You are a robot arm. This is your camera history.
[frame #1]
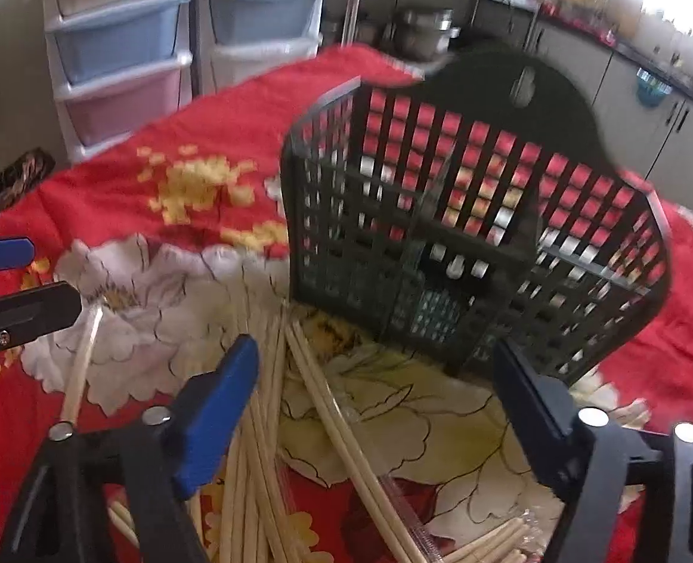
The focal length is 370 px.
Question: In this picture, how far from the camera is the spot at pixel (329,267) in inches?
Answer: 7.6 inches or so.

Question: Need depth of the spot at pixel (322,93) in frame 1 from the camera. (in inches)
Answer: The depth is 16.9 inches.

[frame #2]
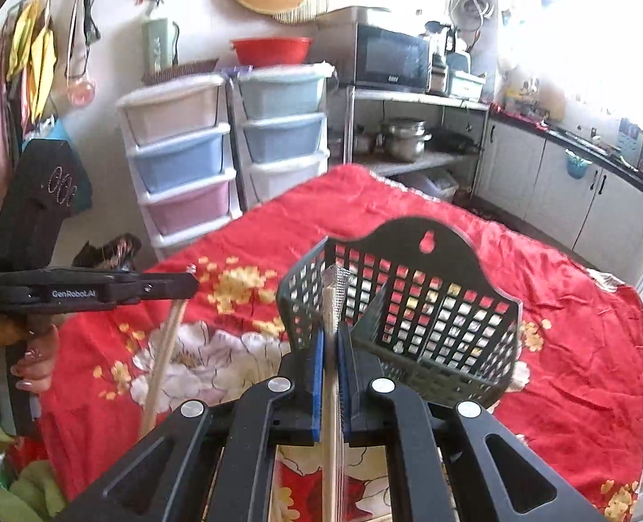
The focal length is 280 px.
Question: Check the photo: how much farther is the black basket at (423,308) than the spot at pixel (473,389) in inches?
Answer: 3.4 inches, approximately.

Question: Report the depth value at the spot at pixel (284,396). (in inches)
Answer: I'd say 2.9 inches.

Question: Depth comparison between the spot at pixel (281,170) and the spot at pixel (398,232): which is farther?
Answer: The spot at pixel (281,170) is the farther one.

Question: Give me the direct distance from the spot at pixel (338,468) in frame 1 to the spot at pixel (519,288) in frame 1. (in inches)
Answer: 4.7 inches

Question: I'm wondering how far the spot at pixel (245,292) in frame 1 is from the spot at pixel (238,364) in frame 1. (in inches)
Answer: Roughly 4.8 inches.

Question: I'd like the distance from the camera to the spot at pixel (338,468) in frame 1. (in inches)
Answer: Roughly 6.4 inches from the viewpoint.

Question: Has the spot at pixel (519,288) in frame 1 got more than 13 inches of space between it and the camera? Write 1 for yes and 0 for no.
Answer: 0

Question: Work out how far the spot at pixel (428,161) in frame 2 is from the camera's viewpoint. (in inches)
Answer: The depth is 52.0 inches.

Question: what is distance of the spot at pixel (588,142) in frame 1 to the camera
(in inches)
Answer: Close to 5.8 inches.

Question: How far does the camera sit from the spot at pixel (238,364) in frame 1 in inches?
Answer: I'd say 4.0 inches.

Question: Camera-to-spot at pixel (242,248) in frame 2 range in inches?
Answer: Depth: 16.9 inches.

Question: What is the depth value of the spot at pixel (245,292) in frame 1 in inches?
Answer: Close to 8.7 inches.

